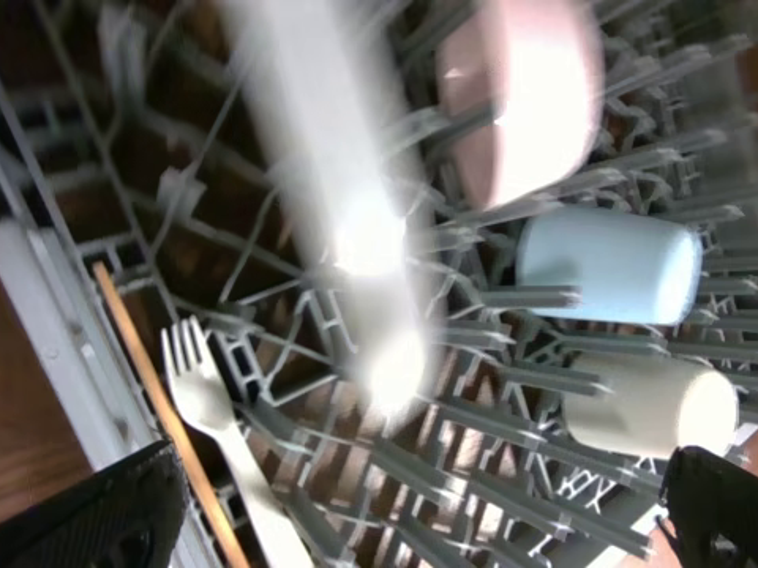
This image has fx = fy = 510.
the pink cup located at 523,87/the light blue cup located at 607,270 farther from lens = light blue cup
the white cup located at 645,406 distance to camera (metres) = 0.306
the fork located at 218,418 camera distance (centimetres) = 24.0
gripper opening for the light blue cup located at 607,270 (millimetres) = 65
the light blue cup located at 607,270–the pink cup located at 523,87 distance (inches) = 4.7
